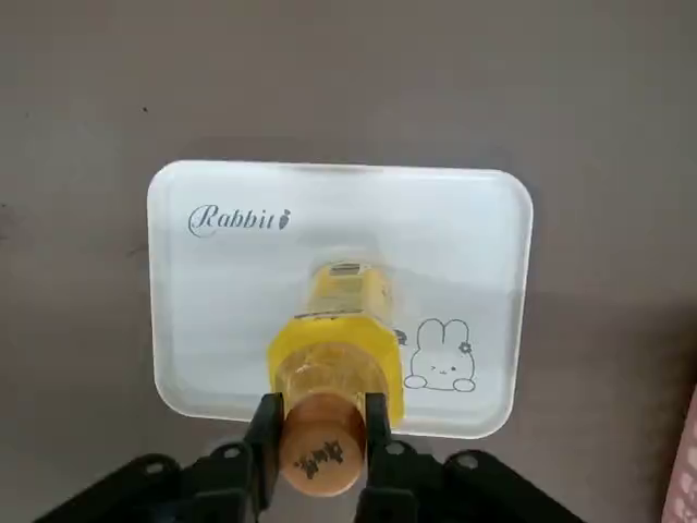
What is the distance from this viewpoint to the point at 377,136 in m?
0.329

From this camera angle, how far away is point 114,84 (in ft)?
1.120

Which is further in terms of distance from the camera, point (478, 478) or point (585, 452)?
point (585, 452)

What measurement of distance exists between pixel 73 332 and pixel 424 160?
0.344 metres

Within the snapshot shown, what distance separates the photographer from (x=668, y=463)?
34.9 cm

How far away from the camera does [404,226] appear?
33.7cm

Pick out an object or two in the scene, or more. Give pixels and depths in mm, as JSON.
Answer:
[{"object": "pale tray", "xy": [218, 337], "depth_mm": 365}, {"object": "slim yellow bottle", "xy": [339, 369], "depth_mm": 161}]

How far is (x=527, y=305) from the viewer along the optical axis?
33.9cm

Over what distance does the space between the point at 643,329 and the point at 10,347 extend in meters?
0.551

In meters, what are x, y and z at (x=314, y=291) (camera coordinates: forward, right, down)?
(0.281, -0.024, 0.019)

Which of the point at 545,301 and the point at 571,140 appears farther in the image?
the point at 545,301

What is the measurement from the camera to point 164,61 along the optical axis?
1.100ft

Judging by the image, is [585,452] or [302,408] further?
[585,452]

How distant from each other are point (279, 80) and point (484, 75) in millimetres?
157

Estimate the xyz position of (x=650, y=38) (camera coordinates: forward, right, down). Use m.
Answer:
(0.302, 0.217, -0.162)

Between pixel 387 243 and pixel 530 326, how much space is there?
0.135m

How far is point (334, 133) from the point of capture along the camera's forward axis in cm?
33.2

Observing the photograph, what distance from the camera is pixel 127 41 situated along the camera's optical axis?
1.100 feet
